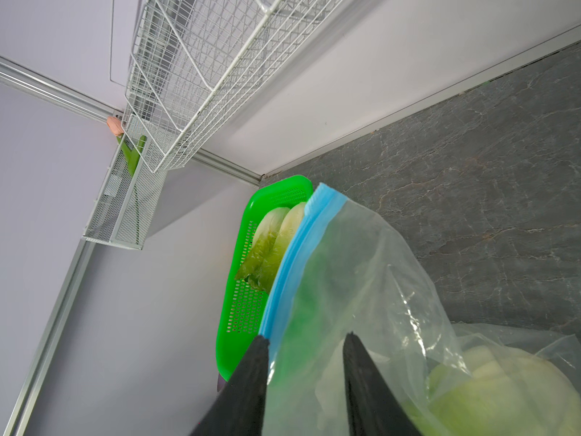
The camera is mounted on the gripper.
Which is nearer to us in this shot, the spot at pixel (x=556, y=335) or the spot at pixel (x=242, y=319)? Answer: The spot at pixel (x=556, y=335)
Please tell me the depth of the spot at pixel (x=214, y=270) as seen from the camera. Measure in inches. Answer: Approximately 30.4 in
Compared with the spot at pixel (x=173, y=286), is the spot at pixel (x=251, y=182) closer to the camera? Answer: Nope
